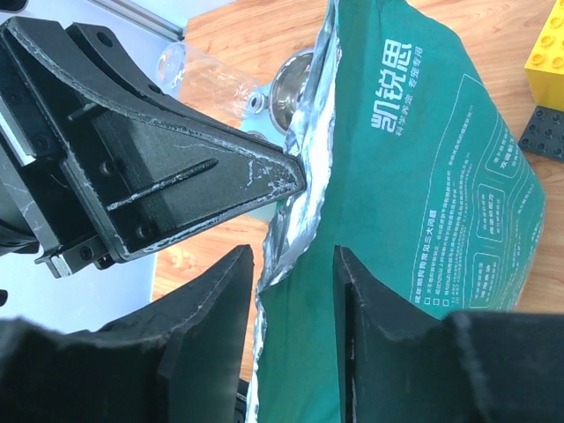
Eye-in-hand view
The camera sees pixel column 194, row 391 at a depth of 3.1 inches.
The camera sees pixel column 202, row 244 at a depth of 29.8 inches.
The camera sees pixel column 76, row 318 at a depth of 32.2 inches.
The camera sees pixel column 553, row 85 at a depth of 12.7 inches.
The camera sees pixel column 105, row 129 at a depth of 6.3 inches.
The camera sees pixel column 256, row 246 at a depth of 25.9 inches.
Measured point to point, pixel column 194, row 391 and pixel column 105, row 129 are 4.8 inches apart.
